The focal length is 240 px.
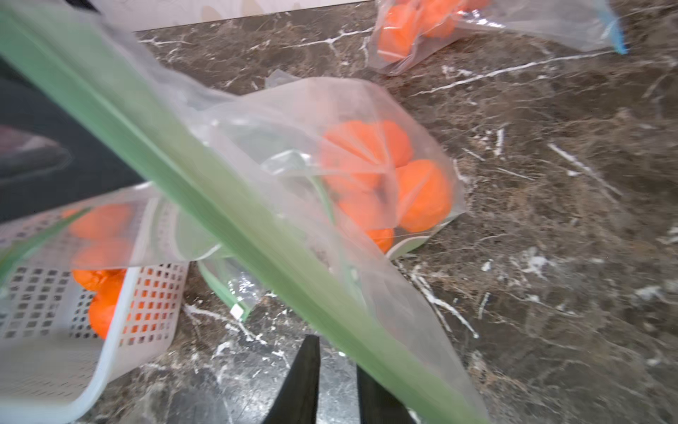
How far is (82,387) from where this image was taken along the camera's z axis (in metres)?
0.222

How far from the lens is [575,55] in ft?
1.066

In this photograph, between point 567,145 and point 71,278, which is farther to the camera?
point 71,278

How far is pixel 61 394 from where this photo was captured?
21.3 centimetres

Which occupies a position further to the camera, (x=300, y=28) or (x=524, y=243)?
(x=300, y=28)

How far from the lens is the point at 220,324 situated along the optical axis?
297 mm

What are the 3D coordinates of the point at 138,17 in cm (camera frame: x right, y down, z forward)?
(-50.9, -46.0, 60.2)

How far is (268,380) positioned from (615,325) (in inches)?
13.68

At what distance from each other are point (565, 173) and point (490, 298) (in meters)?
0.167

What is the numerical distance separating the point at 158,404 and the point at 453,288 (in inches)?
14.43

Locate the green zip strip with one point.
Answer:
(226, 205)

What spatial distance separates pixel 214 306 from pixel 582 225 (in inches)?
17.25

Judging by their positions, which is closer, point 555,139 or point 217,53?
point 555,139

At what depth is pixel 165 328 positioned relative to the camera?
0.918 ft

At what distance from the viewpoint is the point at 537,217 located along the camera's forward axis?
0.870 feet

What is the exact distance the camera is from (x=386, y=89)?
372mm

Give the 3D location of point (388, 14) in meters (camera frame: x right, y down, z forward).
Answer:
(0.067, -0.242, 0.313)

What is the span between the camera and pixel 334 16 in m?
0.463
